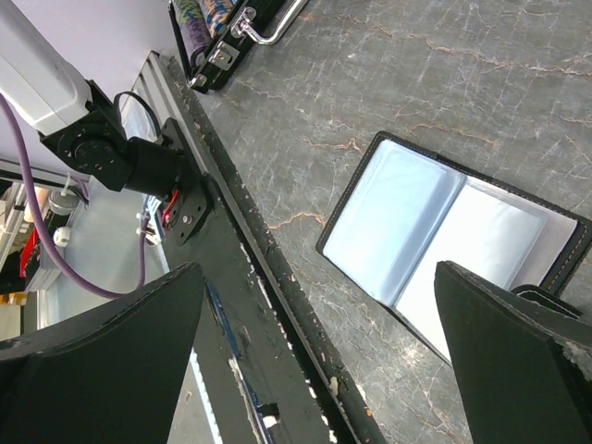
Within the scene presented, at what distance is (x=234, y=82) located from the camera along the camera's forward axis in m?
0.47

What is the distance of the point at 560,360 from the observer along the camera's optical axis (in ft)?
0.23

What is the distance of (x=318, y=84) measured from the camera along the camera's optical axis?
0.36 metres

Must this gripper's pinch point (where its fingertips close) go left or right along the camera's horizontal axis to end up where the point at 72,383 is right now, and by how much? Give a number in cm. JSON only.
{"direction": "left", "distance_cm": 4.9}

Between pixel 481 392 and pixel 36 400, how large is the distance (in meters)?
0.10

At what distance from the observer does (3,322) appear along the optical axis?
4.74 meters

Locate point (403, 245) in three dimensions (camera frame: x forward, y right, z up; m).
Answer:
(0.252, 0.069, -0.015)

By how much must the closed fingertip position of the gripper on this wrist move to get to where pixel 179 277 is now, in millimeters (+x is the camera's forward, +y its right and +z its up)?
(-22, -45, 0)

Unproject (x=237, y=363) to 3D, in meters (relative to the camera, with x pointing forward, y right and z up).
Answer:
(0.357, -0.051, -0.126)

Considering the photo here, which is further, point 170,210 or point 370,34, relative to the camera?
point 170,210

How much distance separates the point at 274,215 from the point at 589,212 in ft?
0.80

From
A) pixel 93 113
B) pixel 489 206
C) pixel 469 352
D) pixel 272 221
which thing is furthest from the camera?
pixel 93 113

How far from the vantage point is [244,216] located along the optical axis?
0.41 m

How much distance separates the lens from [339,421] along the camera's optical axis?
27.8 cm

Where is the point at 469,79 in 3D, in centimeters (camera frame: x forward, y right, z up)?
(25.1, 11.3, 9.3)

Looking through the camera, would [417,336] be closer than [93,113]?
Yes

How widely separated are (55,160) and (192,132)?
38.1 cm

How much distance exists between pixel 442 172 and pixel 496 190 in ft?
0.11

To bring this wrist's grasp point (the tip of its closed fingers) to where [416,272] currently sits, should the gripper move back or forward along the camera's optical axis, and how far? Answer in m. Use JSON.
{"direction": "forward", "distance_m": 0.093}

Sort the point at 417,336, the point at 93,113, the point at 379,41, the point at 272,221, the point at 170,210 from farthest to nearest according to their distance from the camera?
the point at 170,210 → the point at 93,113 → the point at 272,221 → the point at 379,41 → the point at 417,336

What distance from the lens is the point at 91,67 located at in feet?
2.25

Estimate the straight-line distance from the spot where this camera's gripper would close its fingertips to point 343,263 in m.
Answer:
0.14

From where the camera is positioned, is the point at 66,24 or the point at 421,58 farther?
the point at 66,24

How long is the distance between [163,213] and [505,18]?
0.42 metres

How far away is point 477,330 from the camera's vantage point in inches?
4.19

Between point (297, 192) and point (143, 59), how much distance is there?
1.692 ft

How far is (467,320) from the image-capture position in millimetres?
114
